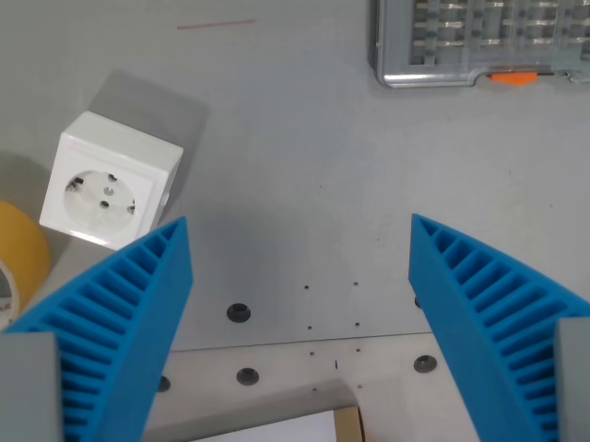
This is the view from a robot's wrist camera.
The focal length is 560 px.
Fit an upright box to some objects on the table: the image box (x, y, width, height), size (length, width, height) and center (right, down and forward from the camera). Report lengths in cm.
white power socket: [40, 112, 143, 138]; [6.3, 6.1, 5.0]; [-10.9, -2.4, 34.3] cm

